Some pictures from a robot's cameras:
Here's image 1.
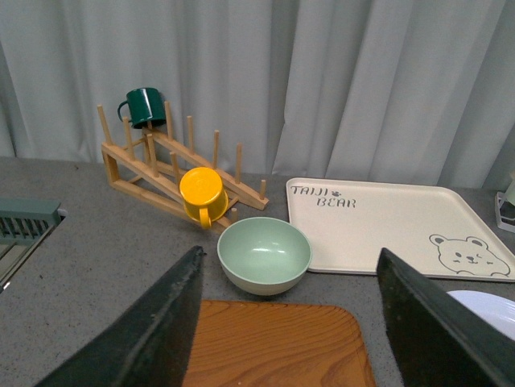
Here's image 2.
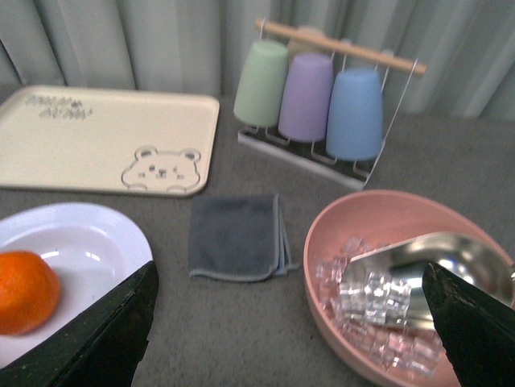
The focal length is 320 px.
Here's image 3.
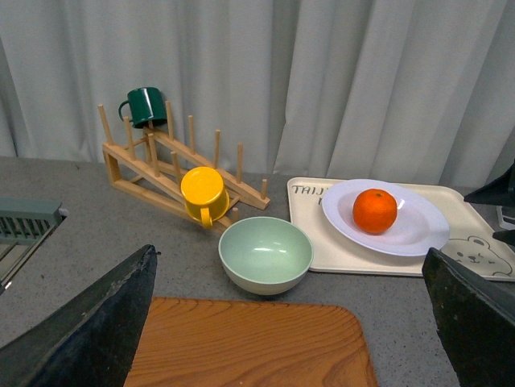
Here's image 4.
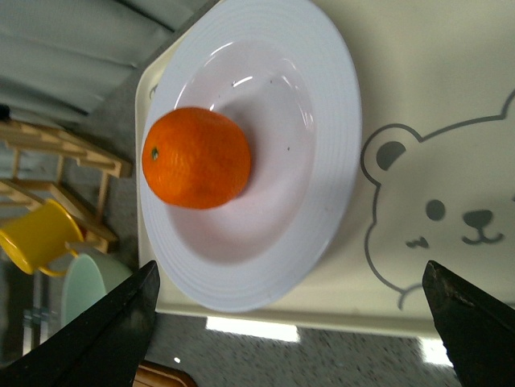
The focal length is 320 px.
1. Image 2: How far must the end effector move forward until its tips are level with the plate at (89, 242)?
0.229 m
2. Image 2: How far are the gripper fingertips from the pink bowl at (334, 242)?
0.277 m
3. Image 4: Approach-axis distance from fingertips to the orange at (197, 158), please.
0.103 m
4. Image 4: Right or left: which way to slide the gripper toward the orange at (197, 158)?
left
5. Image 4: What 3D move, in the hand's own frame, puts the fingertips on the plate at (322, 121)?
0.027 m to the right / 0.017 m up / 0.099 m forward
